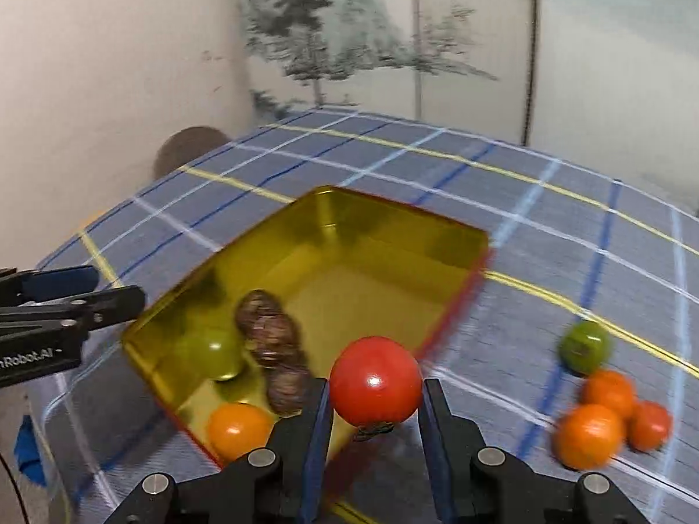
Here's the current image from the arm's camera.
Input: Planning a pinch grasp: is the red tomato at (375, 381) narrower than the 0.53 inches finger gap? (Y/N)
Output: N
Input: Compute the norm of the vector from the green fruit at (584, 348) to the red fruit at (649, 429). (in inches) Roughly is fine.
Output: That's roughly 3 inches.
